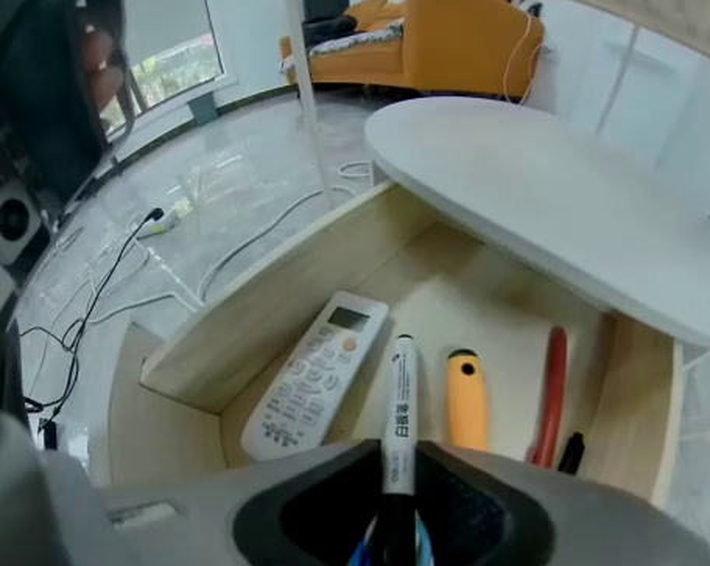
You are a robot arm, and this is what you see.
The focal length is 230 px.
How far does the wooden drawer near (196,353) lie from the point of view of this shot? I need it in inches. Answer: 5.0 in
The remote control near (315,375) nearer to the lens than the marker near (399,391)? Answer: No
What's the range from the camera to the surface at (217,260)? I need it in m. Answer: 0.446 m
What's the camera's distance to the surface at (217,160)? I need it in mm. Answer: 935 mm
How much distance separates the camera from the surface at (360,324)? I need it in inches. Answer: 6.5 in
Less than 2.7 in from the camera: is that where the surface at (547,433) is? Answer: No
